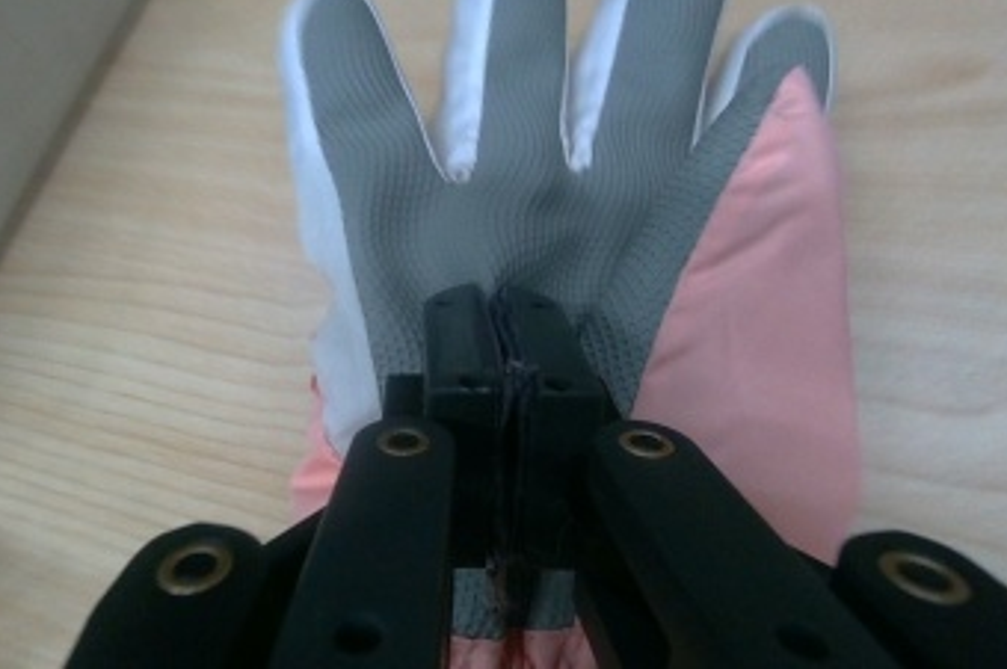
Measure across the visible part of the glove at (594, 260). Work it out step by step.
Physical size ≈ 12.2 cm
Endpoints: (321, 268), (842, 253)
Apparent size = sqrt((842 - 321)^2 + (268 - 253)^2) = 521 px
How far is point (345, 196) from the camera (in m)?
0.161
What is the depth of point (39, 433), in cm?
19.7
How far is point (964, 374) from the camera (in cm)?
13.8
